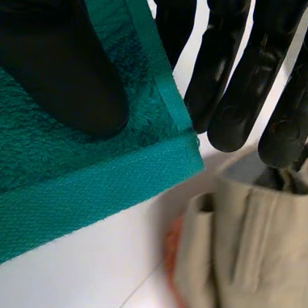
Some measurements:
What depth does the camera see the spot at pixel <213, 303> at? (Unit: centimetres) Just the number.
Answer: 19.4
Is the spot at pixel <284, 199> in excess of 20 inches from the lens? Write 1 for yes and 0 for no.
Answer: 0
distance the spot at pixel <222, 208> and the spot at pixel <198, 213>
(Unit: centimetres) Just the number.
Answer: 1.5
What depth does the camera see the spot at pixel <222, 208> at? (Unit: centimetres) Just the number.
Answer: 18.0
